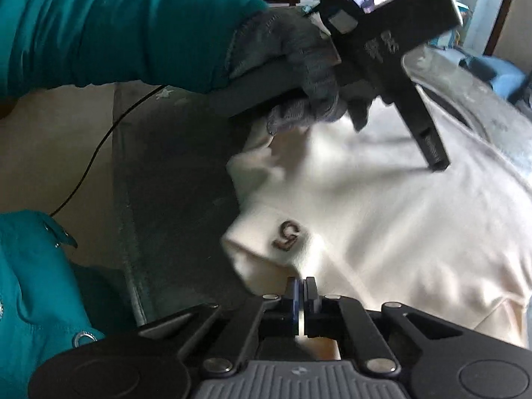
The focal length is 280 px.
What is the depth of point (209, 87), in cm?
19.3
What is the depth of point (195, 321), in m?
0.075
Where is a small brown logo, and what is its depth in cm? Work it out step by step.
Position in the image: (289, 230)
Opposite edges: (280, 250), (294, 221)
Span in the image = sqrt((294 - 280)**2 + (250 - 221)**2) = 32 px
Physical span ~ 2.2 cm
Distance from the camera = focal length * physical span / span in the image = 280 * 2.2 / 32 = 19.2 cm
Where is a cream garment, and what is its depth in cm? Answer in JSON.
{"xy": [453, 244], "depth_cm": 19.7}
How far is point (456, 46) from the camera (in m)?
2.889
